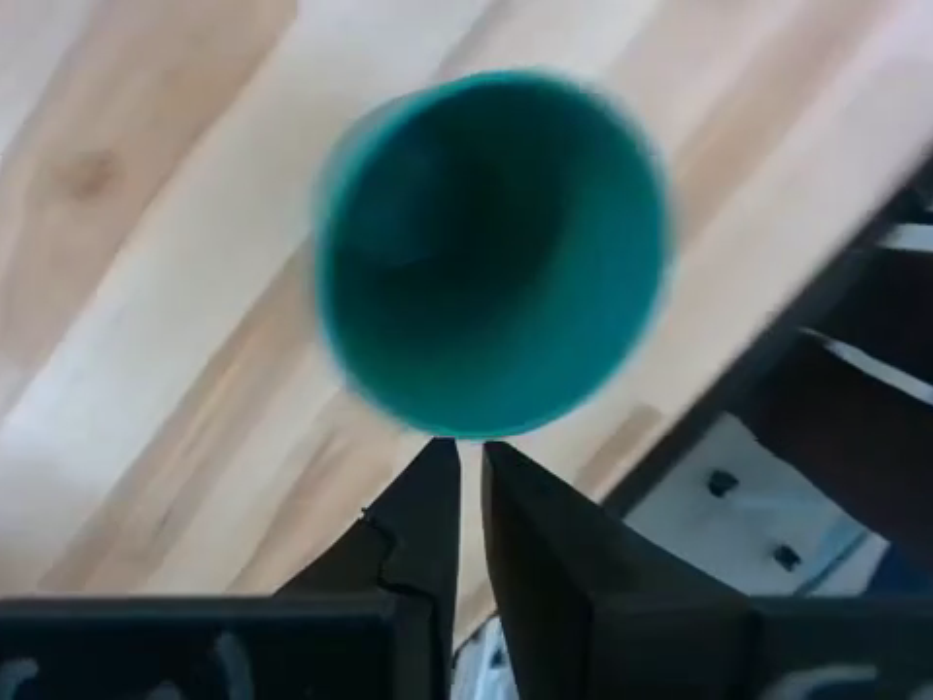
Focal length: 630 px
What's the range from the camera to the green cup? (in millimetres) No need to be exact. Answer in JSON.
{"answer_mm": 205}
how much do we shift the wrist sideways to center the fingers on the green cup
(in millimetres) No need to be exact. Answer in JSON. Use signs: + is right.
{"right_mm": 15}
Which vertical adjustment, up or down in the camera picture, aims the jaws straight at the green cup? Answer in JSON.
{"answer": "up"}
